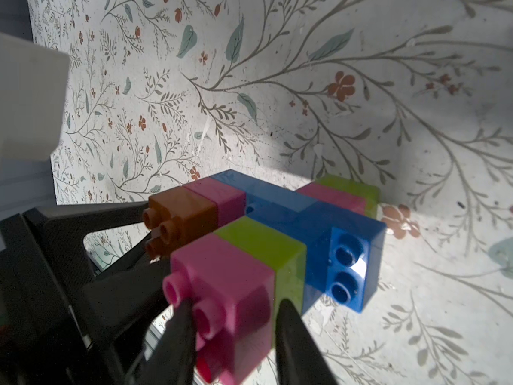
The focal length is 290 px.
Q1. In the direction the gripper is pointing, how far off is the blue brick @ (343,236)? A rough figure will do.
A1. 1 in

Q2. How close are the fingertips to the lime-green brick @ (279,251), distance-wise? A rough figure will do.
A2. 1 in

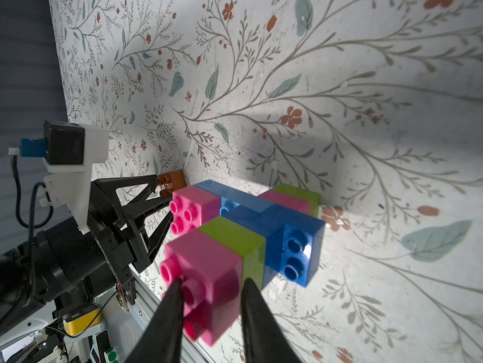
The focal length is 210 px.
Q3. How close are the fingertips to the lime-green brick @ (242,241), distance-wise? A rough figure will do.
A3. 1 in

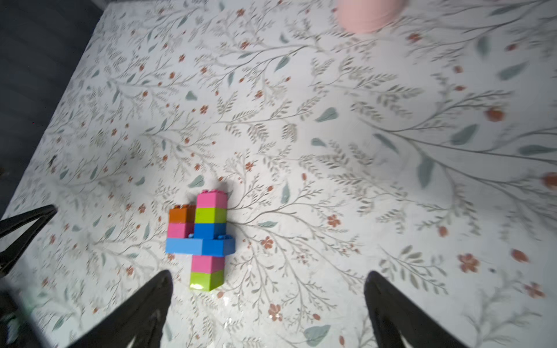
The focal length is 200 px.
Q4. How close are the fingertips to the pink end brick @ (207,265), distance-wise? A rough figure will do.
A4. 7 in

